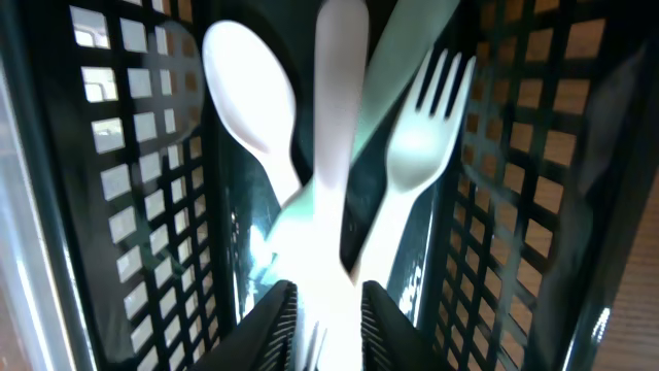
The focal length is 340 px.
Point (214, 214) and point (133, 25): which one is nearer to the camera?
Point (133, 25)

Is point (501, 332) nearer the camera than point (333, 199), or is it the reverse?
Point (501, 332)

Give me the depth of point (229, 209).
16 cm

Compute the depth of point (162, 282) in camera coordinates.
11 cm

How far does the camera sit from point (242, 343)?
6 cm

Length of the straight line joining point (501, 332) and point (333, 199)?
7 cm

